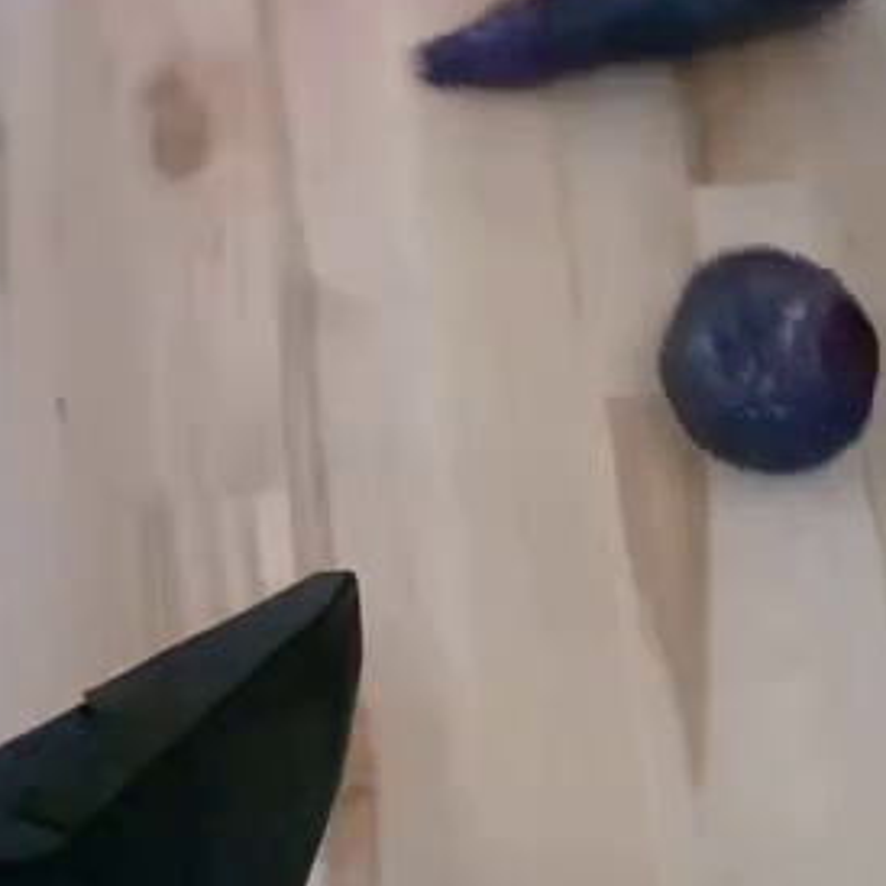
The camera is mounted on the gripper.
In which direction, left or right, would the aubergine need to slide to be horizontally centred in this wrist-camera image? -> left
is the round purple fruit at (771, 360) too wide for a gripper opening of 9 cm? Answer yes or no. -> no
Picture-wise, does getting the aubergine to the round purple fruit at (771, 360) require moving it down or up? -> down
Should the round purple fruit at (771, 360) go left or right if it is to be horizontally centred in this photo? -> left
